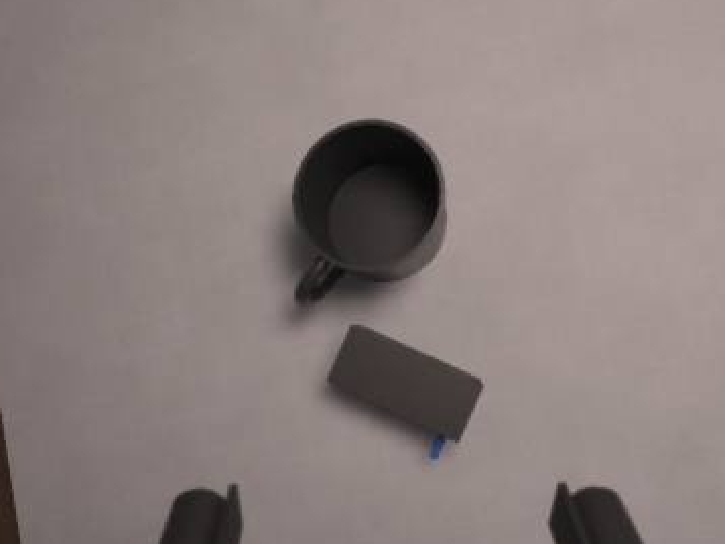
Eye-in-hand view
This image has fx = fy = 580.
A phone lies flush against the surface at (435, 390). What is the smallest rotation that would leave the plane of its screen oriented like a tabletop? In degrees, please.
0°.
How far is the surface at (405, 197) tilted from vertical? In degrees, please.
90°.
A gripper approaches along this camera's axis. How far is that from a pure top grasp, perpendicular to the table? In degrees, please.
10°.
